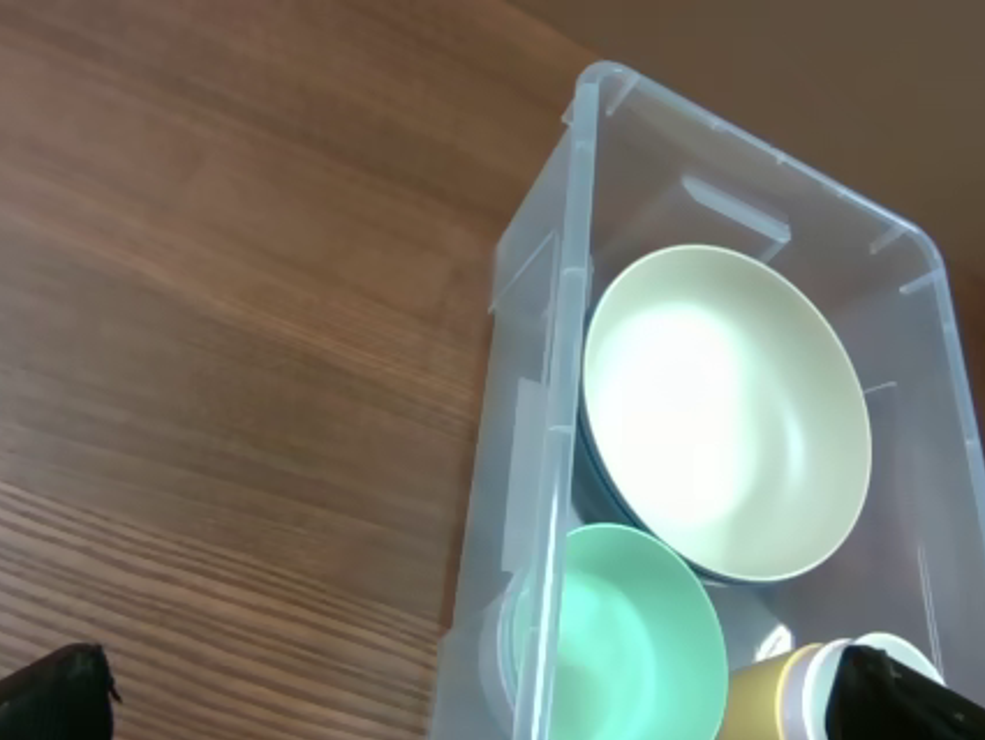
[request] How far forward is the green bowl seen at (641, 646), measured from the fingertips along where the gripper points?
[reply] 23.6 centimeters
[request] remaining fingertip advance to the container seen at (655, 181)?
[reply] 40.9 centimeters
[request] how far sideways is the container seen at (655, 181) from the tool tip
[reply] 11.0 centimeters to the right
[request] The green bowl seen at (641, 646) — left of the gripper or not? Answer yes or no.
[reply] no
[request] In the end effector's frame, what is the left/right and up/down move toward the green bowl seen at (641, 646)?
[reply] 8.8 centimeters to the right and 21.4 centimeters down
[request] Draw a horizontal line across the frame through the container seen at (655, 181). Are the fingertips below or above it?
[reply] below
